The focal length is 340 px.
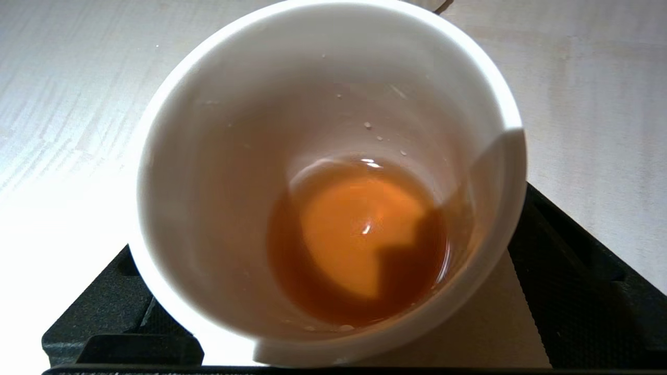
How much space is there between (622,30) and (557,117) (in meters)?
0.059

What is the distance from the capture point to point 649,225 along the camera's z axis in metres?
0.130

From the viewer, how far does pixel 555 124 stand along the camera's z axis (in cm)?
15.1

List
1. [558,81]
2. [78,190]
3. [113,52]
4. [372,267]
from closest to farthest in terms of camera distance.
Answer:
[372,267] → [558,81] → [78,190] → [113,52]

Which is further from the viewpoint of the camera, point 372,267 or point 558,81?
point 558,81

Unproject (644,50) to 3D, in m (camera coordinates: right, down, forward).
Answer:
(0.145, -0.066, 0.156)

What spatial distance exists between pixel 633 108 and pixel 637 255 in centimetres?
6.7

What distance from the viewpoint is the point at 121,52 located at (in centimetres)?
22.1

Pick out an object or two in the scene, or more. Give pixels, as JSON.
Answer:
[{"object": "little tea", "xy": [360, 239]}]

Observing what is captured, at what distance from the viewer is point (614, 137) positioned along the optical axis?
144 millimetres

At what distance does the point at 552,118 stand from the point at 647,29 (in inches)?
2.64

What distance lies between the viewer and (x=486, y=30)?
0.578 feet

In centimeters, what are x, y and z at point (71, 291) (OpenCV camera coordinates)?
(-13.5, 5.2, 16.8)

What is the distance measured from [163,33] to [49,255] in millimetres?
152

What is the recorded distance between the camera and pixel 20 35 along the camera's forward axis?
244mm

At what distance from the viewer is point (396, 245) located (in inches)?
4.81

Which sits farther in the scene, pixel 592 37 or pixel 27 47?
pixel 27 47

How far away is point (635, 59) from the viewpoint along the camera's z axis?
0.508 ft
